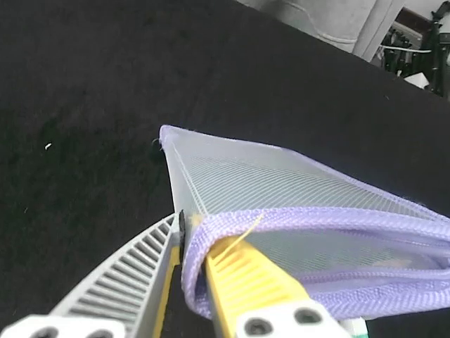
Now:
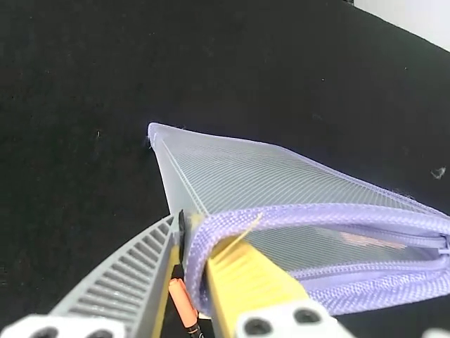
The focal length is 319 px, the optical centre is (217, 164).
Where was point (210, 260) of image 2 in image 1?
moved
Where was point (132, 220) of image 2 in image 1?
hidden
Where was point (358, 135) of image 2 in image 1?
out of view
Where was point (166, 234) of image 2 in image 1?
on the gripper
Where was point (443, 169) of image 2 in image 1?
out of view
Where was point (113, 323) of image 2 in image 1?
on the gripper
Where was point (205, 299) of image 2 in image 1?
on the gripper
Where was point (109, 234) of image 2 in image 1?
hidden
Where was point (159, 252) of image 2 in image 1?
on the gripper
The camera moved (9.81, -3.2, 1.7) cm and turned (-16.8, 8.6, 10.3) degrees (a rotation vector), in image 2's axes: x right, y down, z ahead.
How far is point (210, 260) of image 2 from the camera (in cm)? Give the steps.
Match in image 1: it moved, so can't triangulate
Depth by eye ~ 10.0 cm
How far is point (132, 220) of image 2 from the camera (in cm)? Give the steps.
Match in image 1: hidden, so can't triangulate
Depth by eye ~ 27.0 cm
